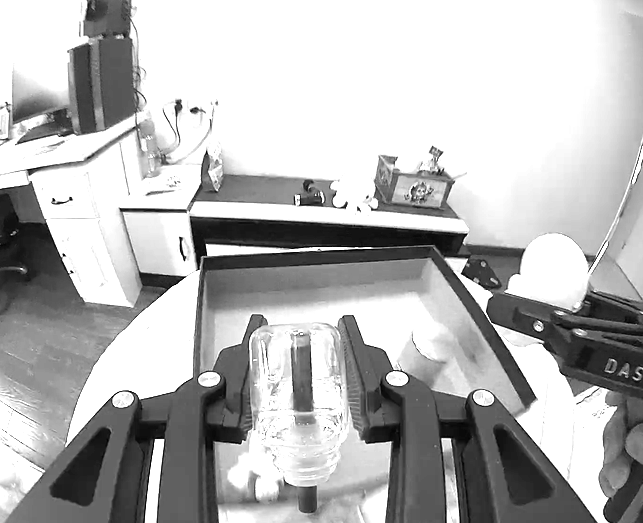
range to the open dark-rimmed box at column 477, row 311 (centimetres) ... 27.8
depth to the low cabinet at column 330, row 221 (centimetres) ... 108.0
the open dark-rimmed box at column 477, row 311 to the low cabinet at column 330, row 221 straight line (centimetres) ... 83.7
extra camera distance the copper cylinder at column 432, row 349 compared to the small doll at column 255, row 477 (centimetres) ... 8.5
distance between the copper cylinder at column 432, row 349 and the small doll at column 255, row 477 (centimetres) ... 17.4
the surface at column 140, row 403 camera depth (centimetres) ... 6.1
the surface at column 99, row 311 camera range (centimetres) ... 102.4
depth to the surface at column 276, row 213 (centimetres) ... 106.1
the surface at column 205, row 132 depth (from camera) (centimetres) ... 114.0
